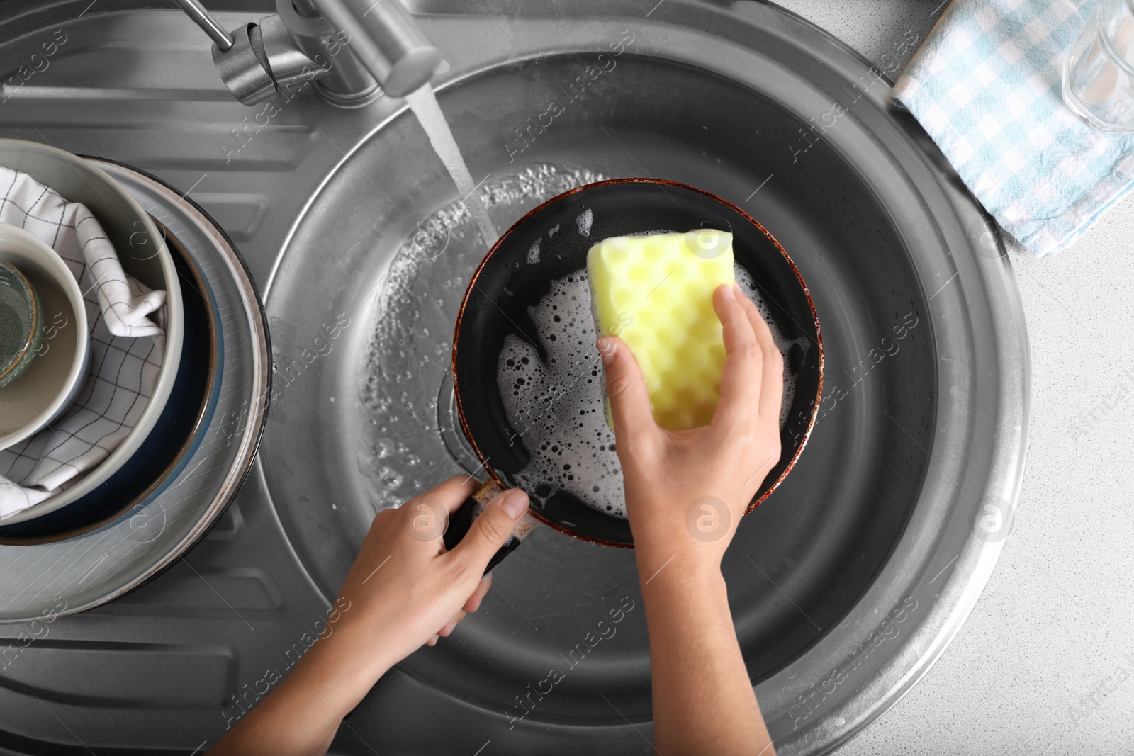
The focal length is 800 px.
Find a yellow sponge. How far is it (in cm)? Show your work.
Pixel: (666, 315)
Edge pixels: (648, 236), (693, 426)
Size in pixels = sqrt((693 - 648)^2 + (426 - 236)^2) = 195 px
Real size ≈ 11.6 cm
Distance = focal length * real size / size in pixels = 800 * 11.6 / 195 = 47.6 cm
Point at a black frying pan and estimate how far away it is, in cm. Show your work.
Pixel: (567, 256)
Edge pixels: (458, 413), (771, 236)
Size in pixels = sqrt((771 - 458)^2 + (413 - 236)^2) = 360 px
Real size ≈ 23.9 cm
Distance = focal length * real size / size in pixels = 800 * 23.9 / 360 = 53.1 cm
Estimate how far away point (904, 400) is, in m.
0.563
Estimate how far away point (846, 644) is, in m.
0.505
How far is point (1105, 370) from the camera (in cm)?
54.3
